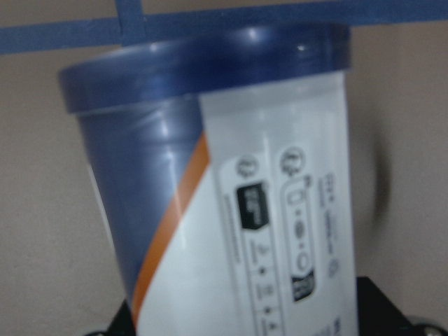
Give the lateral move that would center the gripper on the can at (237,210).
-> 0.9 cm left
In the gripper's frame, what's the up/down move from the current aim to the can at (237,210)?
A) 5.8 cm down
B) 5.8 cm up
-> B
